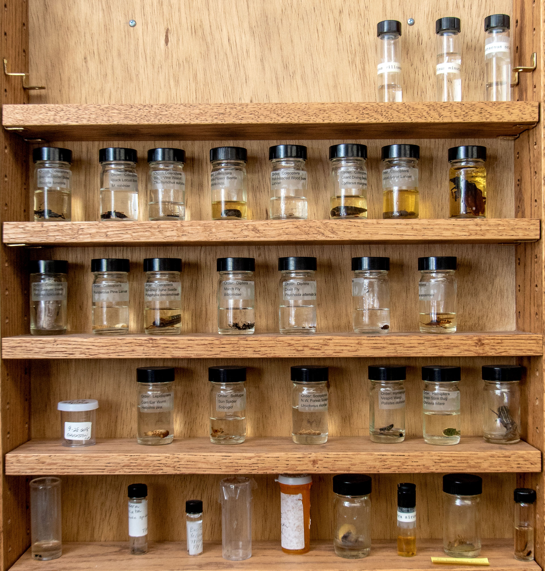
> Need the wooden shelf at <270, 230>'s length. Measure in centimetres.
Estimated 48.1cm.
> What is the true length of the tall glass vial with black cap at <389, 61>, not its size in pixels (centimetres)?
It's about 7.8cm long.
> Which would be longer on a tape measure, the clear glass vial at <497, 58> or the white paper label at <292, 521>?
The clear glass vial, by longest dimension.
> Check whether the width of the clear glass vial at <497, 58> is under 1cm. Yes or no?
no
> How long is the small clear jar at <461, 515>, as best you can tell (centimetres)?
Estimated 7.5cm.
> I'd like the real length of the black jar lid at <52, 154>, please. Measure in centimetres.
It comes to about 3.7cm.
